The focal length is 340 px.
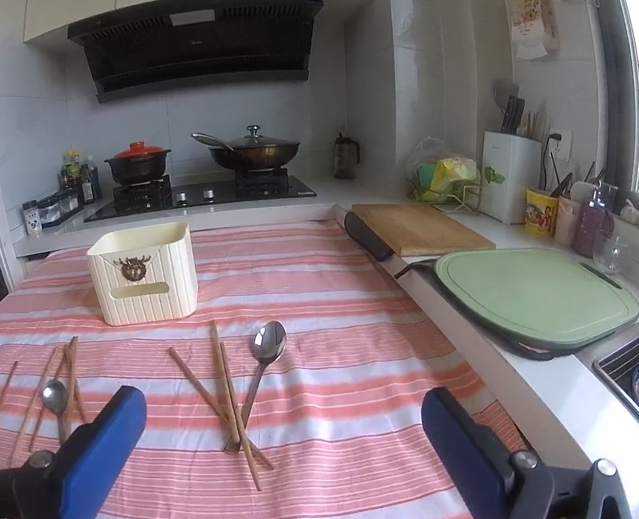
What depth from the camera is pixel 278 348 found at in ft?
1.354

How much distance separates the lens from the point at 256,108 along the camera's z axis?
1.326 meters

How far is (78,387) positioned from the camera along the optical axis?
0.322 metres

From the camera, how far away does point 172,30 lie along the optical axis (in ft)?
3.121

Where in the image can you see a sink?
(622,363)

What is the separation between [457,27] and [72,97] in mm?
1551

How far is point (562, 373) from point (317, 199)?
822mm

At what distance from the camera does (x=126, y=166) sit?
3.201ft

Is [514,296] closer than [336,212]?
Yes

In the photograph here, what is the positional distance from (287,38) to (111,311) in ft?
3.840

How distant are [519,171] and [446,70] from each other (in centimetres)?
43.1

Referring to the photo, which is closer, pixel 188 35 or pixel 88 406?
pixel 88 406

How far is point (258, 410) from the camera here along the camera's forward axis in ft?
1.074

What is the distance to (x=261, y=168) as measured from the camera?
1.081 meters

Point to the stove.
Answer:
(202,193)

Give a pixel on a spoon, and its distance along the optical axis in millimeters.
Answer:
[264, 356], 403 millimeters

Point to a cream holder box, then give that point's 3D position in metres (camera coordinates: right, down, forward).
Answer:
(144,275), at (-0.256, 0.020, 0.444)

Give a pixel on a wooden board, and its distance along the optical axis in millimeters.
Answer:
(422, 229), 669 millimeters

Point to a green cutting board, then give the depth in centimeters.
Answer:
[533, 294], 42.6 centimeters

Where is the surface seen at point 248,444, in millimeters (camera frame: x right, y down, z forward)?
(-64, 173, 275)

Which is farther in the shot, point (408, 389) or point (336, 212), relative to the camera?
point (336, 212)

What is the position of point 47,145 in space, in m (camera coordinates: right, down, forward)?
(-1.049, -0.489, 0.938)

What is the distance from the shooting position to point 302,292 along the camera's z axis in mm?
569
